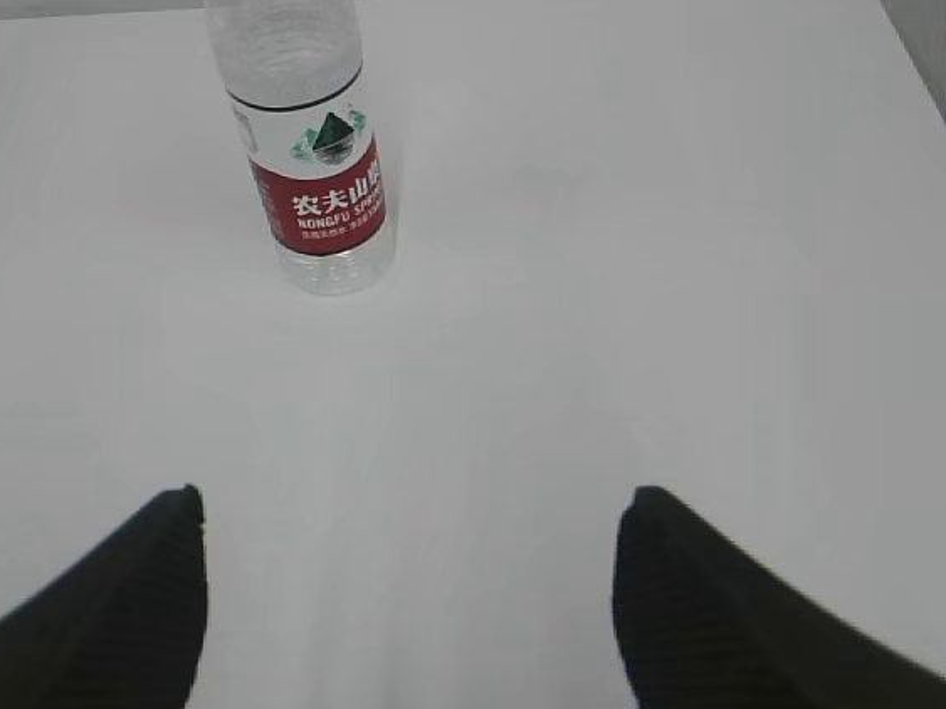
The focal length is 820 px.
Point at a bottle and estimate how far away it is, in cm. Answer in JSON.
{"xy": [283, 29], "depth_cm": 32.8}
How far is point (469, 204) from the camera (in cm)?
47.7
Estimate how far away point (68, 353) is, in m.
0.433
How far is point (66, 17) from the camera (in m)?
0.632
